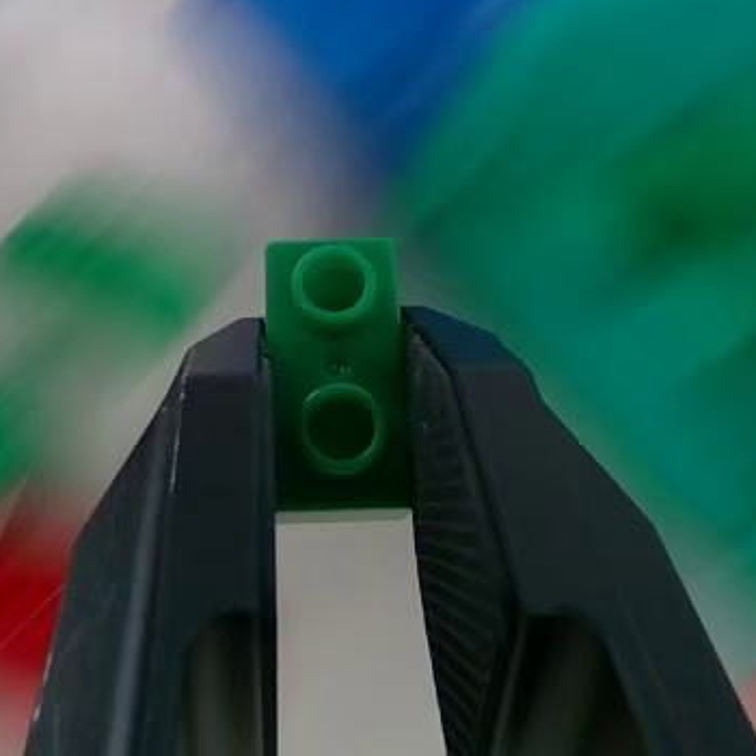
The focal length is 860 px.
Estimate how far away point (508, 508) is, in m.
0.06
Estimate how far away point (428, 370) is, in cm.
8.2
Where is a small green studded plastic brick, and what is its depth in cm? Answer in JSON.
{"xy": [333, 335], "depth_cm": 9.4}
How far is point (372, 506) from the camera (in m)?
0.09
